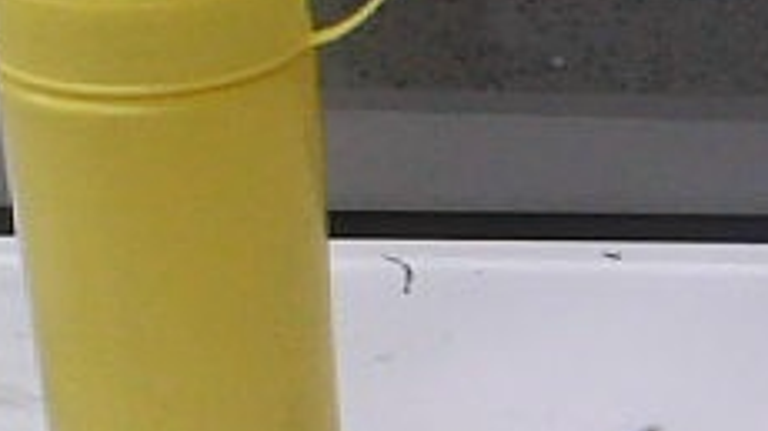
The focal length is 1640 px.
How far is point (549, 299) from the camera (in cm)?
53.0
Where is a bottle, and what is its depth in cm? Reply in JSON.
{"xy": [151, 65], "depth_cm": 30.3}
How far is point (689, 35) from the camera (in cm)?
52.4
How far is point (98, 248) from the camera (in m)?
0.32
